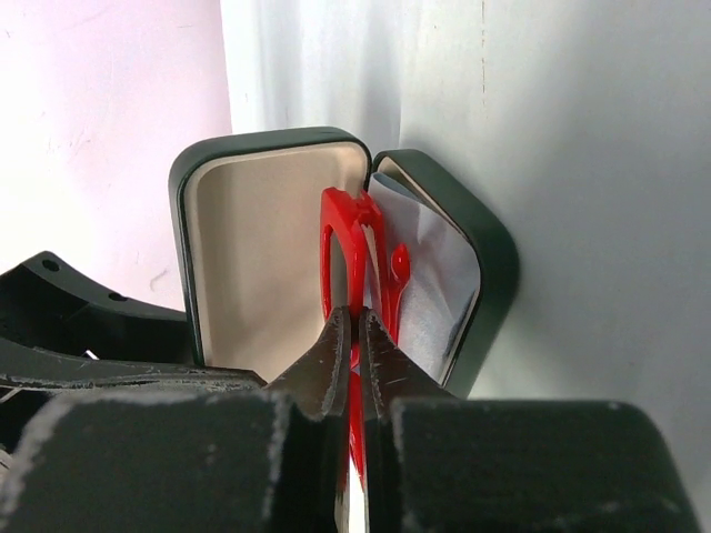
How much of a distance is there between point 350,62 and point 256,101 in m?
0.21

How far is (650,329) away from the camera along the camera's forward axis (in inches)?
3.27

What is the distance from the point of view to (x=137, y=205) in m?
0.56

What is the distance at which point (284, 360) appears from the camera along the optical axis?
0.19 metres

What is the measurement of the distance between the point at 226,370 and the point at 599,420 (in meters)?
0.16

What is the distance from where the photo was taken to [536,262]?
0.11 metres

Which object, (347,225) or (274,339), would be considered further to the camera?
(274,339)

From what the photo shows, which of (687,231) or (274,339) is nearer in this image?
(687,231)

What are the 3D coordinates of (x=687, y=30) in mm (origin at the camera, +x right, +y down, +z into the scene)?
(53, -39, 70)

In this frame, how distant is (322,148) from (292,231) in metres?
0.03

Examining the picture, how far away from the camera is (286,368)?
0.637 feet

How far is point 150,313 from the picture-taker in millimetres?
204

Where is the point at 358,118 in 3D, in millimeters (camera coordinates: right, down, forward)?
(-1, -65, 187)

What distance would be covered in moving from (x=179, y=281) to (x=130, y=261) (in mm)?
70

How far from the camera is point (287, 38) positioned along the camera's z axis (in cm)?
26.1

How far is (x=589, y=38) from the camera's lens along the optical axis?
0.09 m

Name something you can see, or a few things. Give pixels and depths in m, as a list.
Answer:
- sunglasses (352, 233): 0.135 m

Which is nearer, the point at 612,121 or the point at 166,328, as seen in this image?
the point at 612,121
